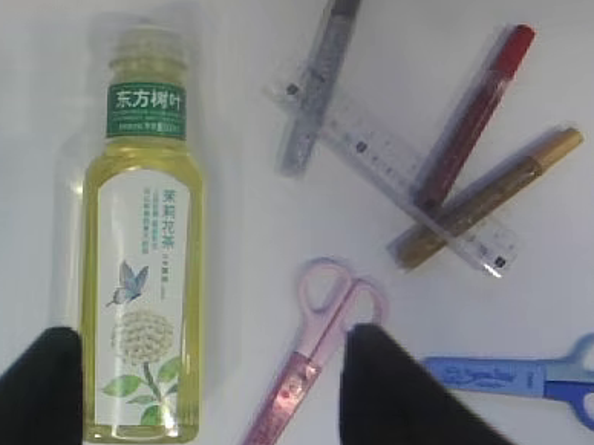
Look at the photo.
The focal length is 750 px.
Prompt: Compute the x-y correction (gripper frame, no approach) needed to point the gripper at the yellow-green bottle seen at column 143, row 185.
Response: The sideways and vertical offset from the gripper's axis to the yellow-green bottle seen at column 143, row 185 is 3.1 centimetres to the left and 5.4 centimetres down.

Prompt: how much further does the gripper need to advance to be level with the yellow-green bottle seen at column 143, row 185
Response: 23.1 centimetres.

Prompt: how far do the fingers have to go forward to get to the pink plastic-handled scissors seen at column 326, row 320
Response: The pink plastic-handled scissors seen at column 326, row 320 are 26.4 centimetres ahead.

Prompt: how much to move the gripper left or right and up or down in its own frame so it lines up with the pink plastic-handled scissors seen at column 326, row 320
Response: The in-plane displacement from the gripper axis to the pink plastic-handled scissors seen at column 326, row 320 amounts to 6.6 centimetres to the right and 14.7 centimetres down.

